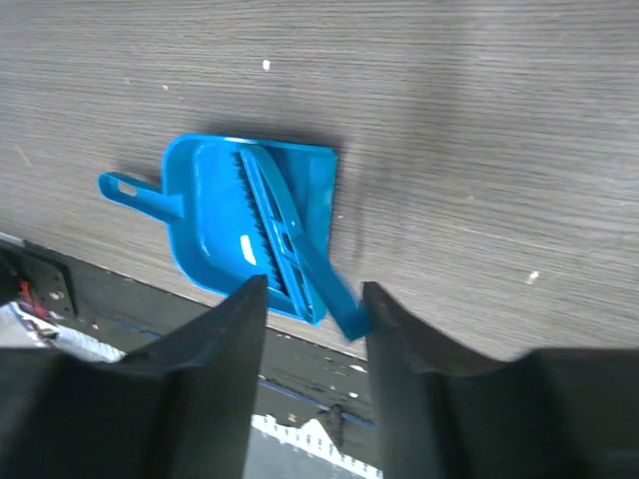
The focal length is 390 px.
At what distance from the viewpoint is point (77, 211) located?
1.164ft

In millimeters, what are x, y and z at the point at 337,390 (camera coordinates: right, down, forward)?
(13, 118, 302)

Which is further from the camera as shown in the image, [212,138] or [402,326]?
[212,138]

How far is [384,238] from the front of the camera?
23.2 cm

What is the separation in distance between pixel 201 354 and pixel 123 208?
0.29m

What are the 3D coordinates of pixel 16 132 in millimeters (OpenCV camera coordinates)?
(-272, -95, 345)

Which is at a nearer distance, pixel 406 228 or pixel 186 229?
pixel 406 228

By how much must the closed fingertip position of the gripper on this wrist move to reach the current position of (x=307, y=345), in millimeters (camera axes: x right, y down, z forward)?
(-8, 63, 148)

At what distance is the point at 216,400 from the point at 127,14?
0.26 meters

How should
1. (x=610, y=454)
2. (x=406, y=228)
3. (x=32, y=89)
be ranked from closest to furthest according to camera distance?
(x=610, y=454) < (x=406, y=228) < (x=32, y=89)

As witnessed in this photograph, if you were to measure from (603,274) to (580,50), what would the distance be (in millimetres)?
105

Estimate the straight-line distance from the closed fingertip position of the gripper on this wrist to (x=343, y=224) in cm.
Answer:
9.6

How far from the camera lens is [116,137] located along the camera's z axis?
294 mm

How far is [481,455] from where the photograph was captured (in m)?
0.04

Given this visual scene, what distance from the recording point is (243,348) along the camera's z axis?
97mm

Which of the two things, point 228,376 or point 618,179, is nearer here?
point 228,376

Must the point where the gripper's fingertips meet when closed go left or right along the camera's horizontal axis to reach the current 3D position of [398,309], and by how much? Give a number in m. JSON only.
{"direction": "right", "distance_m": 0.024}

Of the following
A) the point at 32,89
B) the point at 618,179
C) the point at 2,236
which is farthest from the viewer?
the point at 2,236

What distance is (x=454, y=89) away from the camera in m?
0.18

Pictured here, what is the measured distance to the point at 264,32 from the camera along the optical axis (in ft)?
0.69

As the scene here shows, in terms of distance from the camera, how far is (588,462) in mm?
29

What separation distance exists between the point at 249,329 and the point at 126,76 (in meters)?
0.24

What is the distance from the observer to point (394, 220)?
0.22m

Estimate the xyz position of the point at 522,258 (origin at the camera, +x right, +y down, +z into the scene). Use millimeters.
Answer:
(105, 10, 202)

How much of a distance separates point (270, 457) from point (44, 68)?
39.3 cm

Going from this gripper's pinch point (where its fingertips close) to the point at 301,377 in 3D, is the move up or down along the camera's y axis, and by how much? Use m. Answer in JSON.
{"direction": "down", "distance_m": 0.094}

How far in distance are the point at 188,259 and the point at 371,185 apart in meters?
0.14
